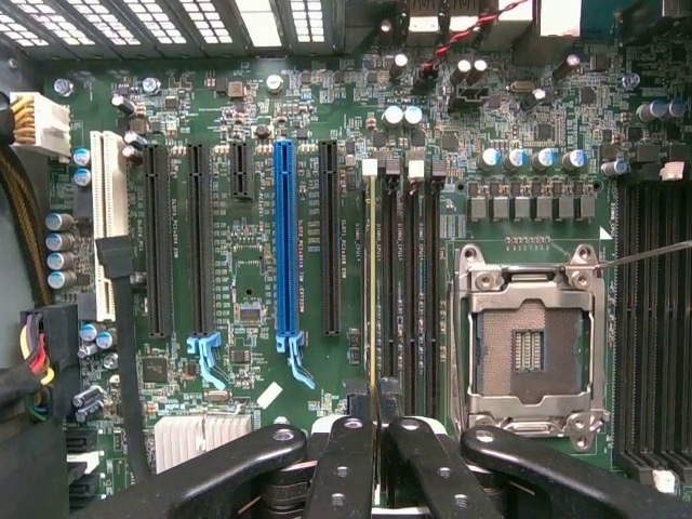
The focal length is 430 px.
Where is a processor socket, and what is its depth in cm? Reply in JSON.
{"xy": [530, 321], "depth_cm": 20.5}
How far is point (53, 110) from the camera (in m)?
0.190
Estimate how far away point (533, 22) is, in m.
0.175
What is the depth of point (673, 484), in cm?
19.5
